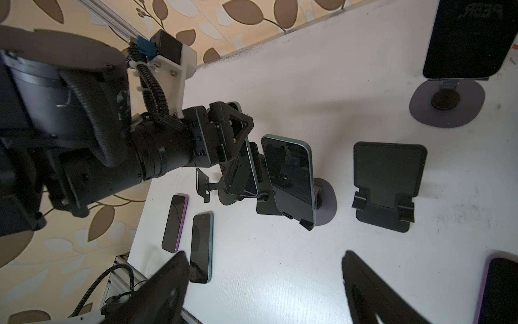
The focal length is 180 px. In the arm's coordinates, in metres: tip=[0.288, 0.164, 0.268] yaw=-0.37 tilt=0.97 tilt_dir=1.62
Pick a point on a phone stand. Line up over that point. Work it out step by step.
Phone stand: at (389, 165)
Where the gripper would land: (343, 243)
Error right in the picture ≈ 0.079 m
Error up in the picture ≈ 0.081 m
Picture right, in the arm's axes = (cos(yaw), sin(yaw)) = (cos(-0.37), sin(-0.37)) = (0.932, -0.362)
Picture up, in the arm's axes = (-sin(yaw), cos(yaw)) = (0.362, 0.932)
Move = error right × picture right + error up × picture up = 0.079 × (0.932, -0.362) + 0.081 × (0.362, 0.932) = (0.103, 0.047) m
Goal = tip + move = (0.288, 0.164) + (0.103, 0.047) = (0.391, 0.211) m
Distance to move = √(0.103² + 0.047²) = 0.113 m
Lined up to begin with (within 0.02 m)? 0.113 ≥ 0.02, so no
